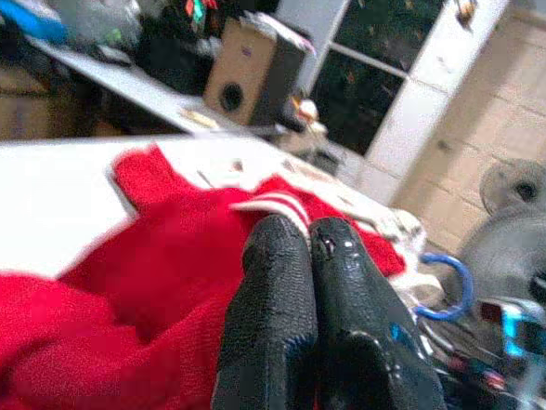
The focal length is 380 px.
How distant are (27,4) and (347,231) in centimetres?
158.1

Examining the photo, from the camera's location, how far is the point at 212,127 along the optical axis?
3.741ft

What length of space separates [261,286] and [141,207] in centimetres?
56.7

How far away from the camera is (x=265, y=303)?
6.2cm

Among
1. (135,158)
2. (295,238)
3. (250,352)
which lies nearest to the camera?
(250,352)

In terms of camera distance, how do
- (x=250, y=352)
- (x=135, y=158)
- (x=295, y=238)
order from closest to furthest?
(x=250, y=352)
(x=295, y=238)
(x=135, y=158)

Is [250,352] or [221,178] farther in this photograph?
[221,178]

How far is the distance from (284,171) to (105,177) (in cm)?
44.8

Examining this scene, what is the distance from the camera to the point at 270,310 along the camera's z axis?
60 millimetres

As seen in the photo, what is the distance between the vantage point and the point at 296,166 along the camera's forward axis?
1.019 m

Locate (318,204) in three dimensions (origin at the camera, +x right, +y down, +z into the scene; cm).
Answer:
(9.3, -0.2, 78.7)

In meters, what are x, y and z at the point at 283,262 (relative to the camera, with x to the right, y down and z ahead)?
(0.002, 0.011, 0.070)

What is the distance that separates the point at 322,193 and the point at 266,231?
0.920m

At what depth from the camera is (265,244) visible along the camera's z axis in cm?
7.6

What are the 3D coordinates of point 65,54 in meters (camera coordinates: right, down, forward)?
(-0.675, -0.489, 1.204)

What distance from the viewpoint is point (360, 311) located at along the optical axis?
0.202 ft

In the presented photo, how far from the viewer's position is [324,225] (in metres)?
0.086

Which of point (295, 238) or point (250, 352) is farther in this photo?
point (295, 238)

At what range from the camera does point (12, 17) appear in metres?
1.163

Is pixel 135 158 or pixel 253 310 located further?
pixel 135 158

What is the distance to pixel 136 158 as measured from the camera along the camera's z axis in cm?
70.8

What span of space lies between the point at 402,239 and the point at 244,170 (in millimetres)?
441

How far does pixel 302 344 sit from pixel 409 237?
3.221 ft
